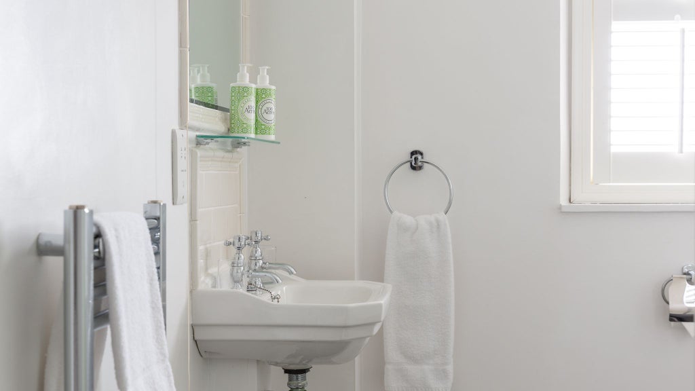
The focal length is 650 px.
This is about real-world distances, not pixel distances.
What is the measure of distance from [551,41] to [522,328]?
0.98m

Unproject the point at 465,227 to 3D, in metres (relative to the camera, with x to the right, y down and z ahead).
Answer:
(0.41, 0.11, 2.22)

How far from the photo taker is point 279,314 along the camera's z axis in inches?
58.8

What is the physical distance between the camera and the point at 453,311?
6.86 feet

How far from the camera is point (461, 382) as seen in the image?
224 centimetres

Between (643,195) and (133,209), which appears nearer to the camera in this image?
(133,209)

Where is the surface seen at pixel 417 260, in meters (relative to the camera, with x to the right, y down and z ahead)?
(0.23, 0.21, 2.10)

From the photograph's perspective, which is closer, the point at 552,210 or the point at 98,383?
the point at 98,383

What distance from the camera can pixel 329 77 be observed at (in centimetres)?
205

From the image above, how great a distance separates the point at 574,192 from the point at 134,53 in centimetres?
169

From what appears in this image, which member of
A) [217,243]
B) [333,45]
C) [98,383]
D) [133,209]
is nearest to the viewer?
[98,383]

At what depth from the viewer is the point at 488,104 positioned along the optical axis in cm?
221

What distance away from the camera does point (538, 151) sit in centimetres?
220

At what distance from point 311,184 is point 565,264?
92cm

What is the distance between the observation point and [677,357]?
2184 mm

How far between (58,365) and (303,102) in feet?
4.74

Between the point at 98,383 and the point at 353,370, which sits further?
the point at 353,370

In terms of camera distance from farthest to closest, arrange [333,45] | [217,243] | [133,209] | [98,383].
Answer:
[333,45]
[217,243]
[133,209]
[98,383]

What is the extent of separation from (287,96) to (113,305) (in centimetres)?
143

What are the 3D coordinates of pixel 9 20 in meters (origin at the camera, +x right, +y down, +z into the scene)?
(-0.35, -0.18, 0.68)

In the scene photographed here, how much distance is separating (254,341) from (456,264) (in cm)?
93

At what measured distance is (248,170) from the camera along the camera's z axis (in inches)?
82.0

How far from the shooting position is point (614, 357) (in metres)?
2.21
